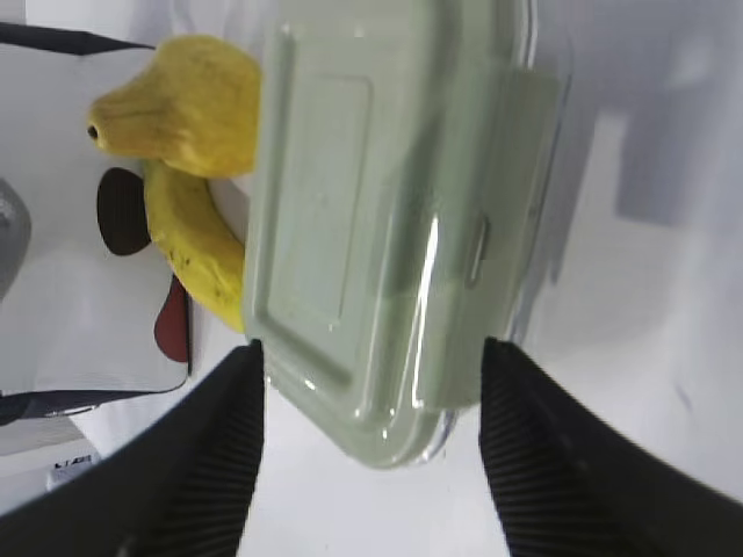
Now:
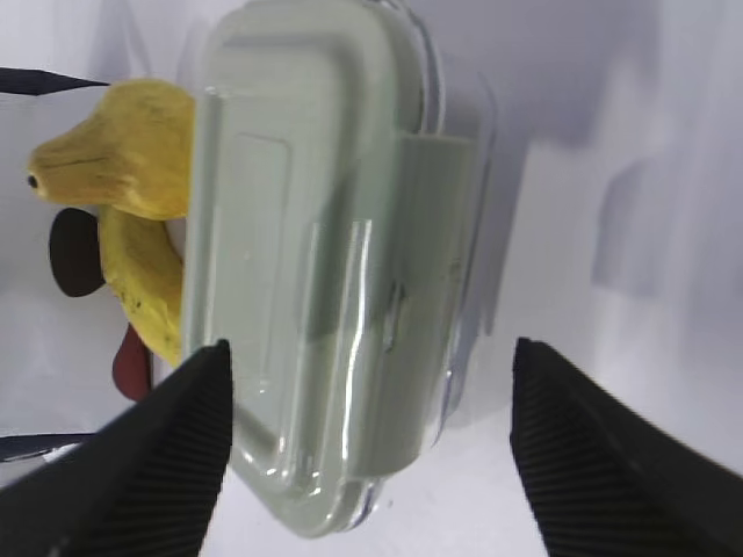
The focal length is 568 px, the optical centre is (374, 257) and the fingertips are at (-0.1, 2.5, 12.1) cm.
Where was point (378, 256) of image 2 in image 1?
[465, 194]
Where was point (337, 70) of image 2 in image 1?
[428, 1]
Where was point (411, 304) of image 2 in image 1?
[493, 244]
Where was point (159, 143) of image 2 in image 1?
[214, 97]
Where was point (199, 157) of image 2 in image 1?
[273, 103]
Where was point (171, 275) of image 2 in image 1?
[219, 233]
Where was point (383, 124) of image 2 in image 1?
[478, 55]
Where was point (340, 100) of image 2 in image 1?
[432, 32]
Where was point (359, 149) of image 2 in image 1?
[450, 80]
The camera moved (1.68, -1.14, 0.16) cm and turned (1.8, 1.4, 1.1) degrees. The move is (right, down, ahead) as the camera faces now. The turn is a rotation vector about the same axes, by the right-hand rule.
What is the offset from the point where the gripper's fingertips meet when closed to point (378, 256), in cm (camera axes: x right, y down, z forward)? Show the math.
In image 1: (465, 194)
Lens distortion: small
Corrected for the turn = (465, 194) rotated by (-1.8, -1.4, -1.1) degrees = (450, 211)
Parallax in x = 450 - 378 = 72 px
Pixels from centre = 450 - 374 = 76 px
Depth = (focal length · move right - pixels from centre · move ahead) / parallax = (568 · 1.68 - 76 · 0.16) / 72 = (954.24 - 12.16) / 72 = 942.08 / 72 = 13.1 cm
Right of the camera = (x - centre x) · depth / focal length = (378 - 374) · 13.1 / 568 = 0.1 cm
Down from the camera = (y - centre y) · depth / focal length = (256 - 257) · 13.1 / 568 = 0.0 cm
From the fingertips = (right, down, depth) - fingertips = (0.1, 0.0, 13.1) - (-0.1, 2.5, 12.1) = (0.2, -2.5, 1.0) cm
Between the fingers? no
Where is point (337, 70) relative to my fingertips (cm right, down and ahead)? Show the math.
In image 1: (428, 1)
Lens distortion: small
Corrected for the turn = (428, 1) rotated by (-1.8, -1.4, -1.1) degrees = (409, 22)
Parallax in x = 409 - 337 = 72 px
Pixels from centre = 409 - 374 = 35 px
Depth = (focal length · move right - pixels from centre · move ahead) / parallax = (568 · 1.68 - 35 · 0.16) / 72 = (954.24 - 5.6) / 72 = 948.64 / 72 = 13.2 cm
Right of the camera = (x - centre x) · depth / focal length = (337 - 374) · 13.2 / 568 = -0.9 cm
Down from the camera = (y - centre y) · depth / focal length = (70 - 257) · 13.2 / 568 = -4.3 cm
From the fingertips = (right, down, depth) - fingertips = (-0.9, -4.3, 13.2) - (-0.1, 2.5, 12.1) = (-0.8, -6.8, 1.1) cm
Between the fingers? no
